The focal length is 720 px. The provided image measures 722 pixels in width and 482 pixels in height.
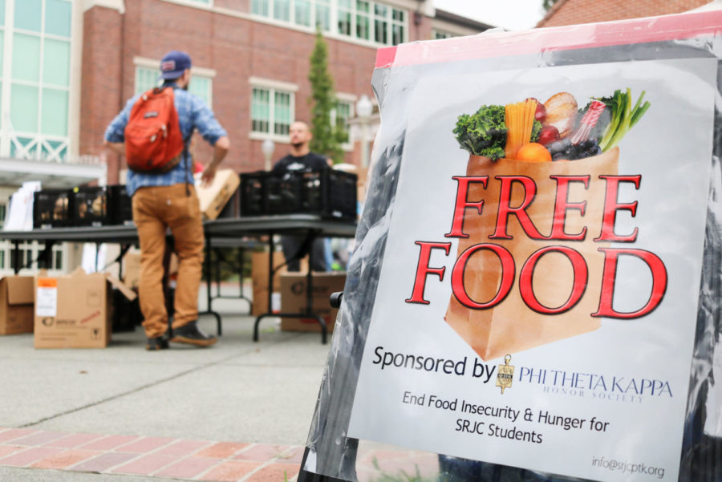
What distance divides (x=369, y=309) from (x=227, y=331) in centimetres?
554

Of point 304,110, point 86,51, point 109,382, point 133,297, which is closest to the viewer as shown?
point 109,382

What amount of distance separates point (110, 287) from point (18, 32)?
18.0 meters

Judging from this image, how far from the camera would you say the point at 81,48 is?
2230cm

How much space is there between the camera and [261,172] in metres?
6.19

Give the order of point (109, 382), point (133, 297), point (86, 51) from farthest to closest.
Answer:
point (86, 51) > point (133, 297) > point (109, 382)

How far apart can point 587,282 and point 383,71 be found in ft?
2.61

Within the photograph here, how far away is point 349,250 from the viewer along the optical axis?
1380 centimetres

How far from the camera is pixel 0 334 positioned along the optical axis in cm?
678

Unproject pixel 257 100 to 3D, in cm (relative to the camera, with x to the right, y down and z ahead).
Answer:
(-369, -498, 2572)

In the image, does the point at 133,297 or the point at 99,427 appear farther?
the point at 133,297

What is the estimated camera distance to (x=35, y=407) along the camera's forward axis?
11.6 ft

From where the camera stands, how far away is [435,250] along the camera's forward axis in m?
1.75

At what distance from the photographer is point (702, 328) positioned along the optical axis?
146cm

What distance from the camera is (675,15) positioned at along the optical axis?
1.61 meters

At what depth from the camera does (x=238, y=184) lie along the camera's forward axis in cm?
693

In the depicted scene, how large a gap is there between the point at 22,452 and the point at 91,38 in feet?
70.0

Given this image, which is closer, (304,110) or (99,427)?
(99,427)

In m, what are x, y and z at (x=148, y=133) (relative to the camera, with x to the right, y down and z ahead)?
(-1.48, -0.75, 5.03)

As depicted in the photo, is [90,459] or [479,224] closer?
[479,224]

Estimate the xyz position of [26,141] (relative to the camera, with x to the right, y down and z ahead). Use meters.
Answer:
(-9.71, -2.89, 21.02)

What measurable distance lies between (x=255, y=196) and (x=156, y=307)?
1.43 metres

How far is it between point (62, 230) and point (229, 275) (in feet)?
60.7
